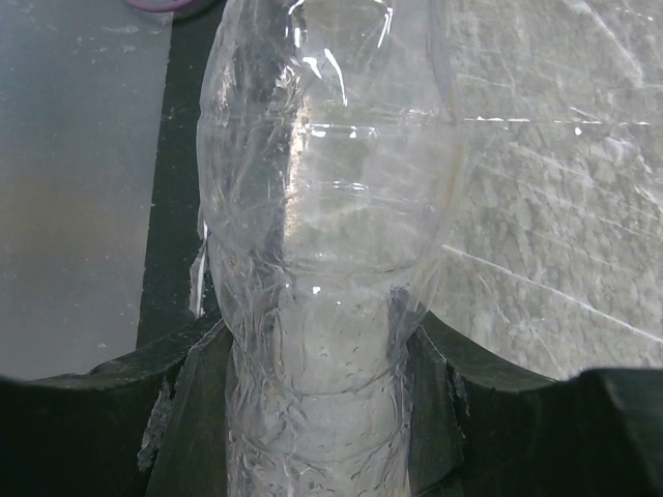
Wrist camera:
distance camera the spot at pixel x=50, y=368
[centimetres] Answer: 34.6 centimetres
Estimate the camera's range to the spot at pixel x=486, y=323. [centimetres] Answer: 33.3 centimetres
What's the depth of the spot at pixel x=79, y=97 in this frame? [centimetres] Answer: 38.4 centimetres
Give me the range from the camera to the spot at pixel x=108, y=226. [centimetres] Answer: 36.2 centimetres
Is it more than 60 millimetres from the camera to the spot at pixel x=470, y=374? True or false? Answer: true
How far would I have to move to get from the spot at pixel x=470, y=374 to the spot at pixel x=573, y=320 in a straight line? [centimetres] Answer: 31.0 centimetres
